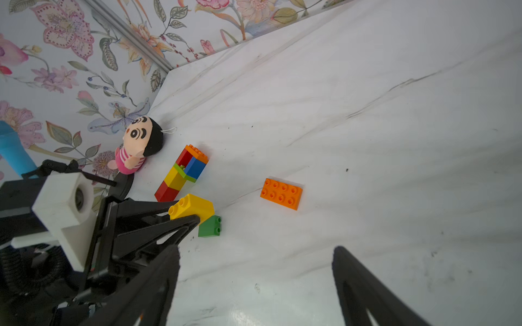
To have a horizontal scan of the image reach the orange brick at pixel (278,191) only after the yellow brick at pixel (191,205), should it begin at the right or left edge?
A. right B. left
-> B
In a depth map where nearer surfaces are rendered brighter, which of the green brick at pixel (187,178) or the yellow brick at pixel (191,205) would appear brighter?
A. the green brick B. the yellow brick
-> B
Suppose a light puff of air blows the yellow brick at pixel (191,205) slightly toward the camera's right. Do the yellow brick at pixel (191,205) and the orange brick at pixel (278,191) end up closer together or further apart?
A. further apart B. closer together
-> B
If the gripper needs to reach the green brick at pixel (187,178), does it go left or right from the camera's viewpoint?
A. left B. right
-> A
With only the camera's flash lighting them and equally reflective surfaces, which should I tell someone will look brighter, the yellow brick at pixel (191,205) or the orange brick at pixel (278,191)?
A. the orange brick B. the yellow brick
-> B
